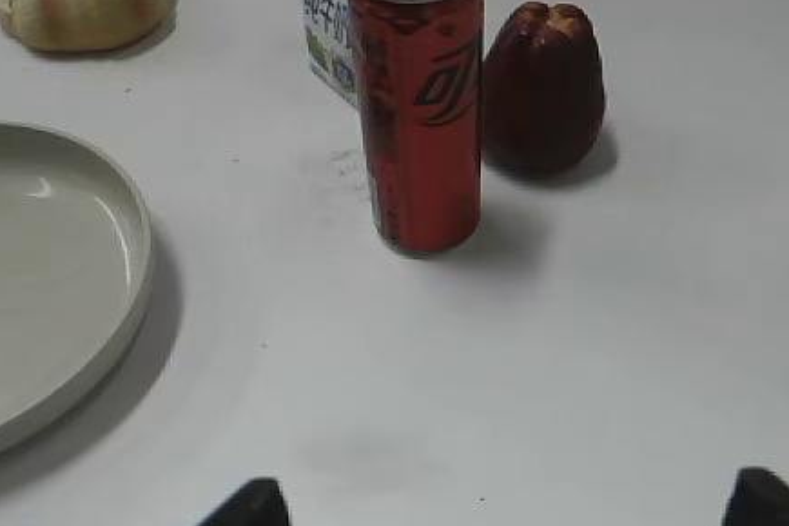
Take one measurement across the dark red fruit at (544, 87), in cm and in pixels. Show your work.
Actual span ~ 8.6 cm
Endpoints: (544, 2), (544, 178)
Span in the image = 178 - 2 = 176 px
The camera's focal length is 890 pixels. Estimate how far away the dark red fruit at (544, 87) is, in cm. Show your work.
Depth = focal length * actual span / span in the image = 890 * 8.6 / 176 = 43.5 cm
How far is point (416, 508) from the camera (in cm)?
36.2
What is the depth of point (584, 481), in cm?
37.0
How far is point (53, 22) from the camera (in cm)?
51.7
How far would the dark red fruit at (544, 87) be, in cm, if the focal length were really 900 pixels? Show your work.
Depth = focal length * actual span / span in the image = 900 * 8.6 / 176 = 44.0 cm
